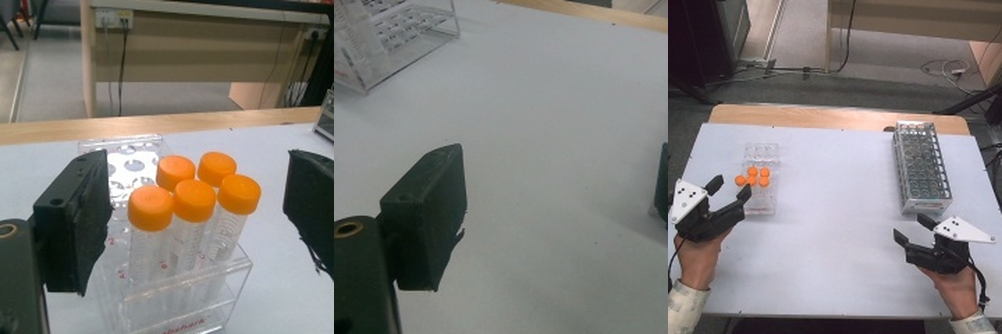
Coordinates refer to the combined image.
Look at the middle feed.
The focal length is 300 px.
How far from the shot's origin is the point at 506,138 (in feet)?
0.869

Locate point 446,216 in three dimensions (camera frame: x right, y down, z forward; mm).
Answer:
(-15, 13, 85)

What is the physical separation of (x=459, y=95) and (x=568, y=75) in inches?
4.60

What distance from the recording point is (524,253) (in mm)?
189

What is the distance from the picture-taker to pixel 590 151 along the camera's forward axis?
239mm

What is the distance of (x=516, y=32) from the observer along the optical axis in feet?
1.331

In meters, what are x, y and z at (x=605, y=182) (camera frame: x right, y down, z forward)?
(0.078, 0.012, 0.215)

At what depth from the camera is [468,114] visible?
0.973 ft

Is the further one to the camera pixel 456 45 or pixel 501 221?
pixel 456 45

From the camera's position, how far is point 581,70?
32.4 centimetres

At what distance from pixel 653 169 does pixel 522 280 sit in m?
0.128

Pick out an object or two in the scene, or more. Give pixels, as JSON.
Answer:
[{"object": "clear rack", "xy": [370, 42]}]

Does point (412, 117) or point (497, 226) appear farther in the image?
point (412, 117)

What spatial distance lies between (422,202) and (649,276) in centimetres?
15.0

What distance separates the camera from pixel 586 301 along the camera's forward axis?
163 millimetres

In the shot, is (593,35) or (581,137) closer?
(581,137)

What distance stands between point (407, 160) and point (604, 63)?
232 mm

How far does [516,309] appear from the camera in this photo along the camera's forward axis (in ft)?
0.547
